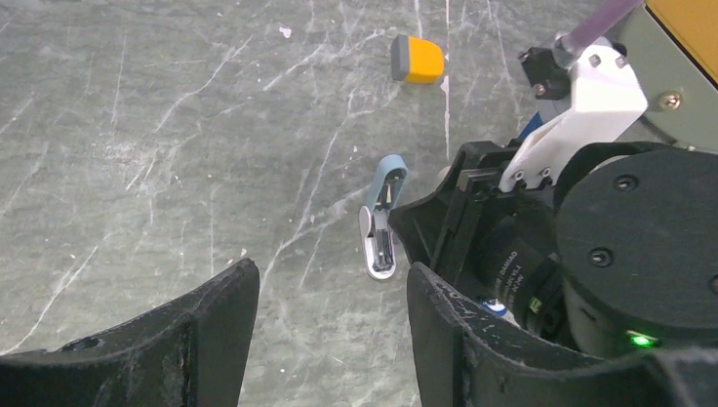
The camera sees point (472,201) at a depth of 21 centimetres.
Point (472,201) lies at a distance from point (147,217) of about 26 centimetres.
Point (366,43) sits 45 centimetres from the camera.
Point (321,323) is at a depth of 36 centimetres.
